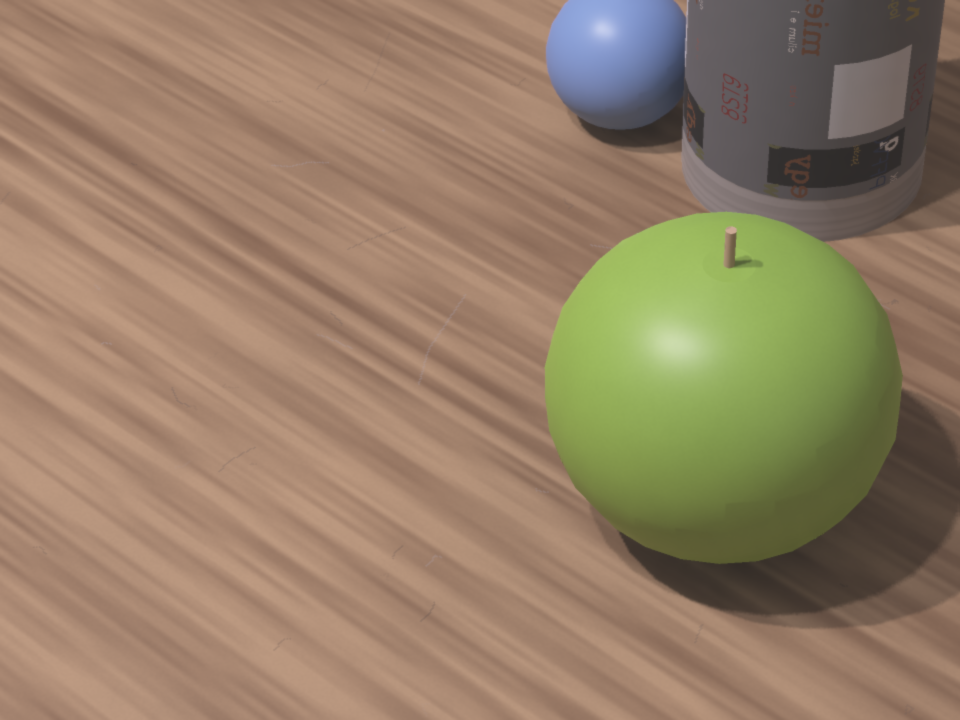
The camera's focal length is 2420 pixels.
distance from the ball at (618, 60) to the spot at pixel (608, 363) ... 0.16 m
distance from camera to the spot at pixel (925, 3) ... 0.62 m
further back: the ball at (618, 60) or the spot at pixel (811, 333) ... The ball at (618, 60)
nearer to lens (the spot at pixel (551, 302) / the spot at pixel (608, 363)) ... The spot at pixel (608, 363)
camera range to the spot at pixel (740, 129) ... 0.64 m
